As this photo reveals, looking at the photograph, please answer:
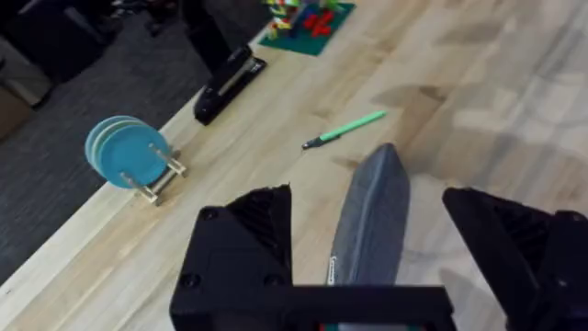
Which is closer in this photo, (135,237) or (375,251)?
(375,251)

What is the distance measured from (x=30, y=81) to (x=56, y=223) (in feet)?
4.598

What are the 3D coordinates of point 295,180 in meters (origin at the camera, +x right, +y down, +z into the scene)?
(0.006, 0.019, 0.530)

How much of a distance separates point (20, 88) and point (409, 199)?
315.1cm

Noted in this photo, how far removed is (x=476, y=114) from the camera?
49.4 cm

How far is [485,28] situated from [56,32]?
315.1 cm

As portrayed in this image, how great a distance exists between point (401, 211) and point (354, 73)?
0.973 feet

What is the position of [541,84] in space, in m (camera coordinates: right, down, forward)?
(0.365, -0.123, 0.488)

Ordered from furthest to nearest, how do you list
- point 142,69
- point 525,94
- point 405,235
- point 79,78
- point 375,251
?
1. point 79,78
2. point 142,69
3. point 525,94
4. point 405,235
5. point 375,251

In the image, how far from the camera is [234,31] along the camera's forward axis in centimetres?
237.2

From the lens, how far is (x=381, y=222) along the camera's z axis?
0.374 meters

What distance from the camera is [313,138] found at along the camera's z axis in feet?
1.845

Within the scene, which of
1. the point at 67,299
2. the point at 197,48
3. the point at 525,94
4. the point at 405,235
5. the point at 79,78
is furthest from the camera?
the point at 79,78

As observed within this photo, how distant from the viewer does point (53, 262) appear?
0.596m

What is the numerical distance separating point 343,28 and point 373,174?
16.54 inches

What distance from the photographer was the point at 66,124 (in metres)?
2.451

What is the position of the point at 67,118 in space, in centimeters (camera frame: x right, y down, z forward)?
(-166.7, -37.7, 249.1)

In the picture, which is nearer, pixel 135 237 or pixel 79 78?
pixel 135 237

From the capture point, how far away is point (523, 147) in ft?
1.470

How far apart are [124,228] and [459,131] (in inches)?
22.40

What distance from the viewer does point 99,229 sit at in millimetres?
604

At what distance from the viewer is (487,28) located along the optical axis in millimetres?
572

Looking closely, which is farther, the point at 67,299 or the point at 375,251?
the point at 67,299
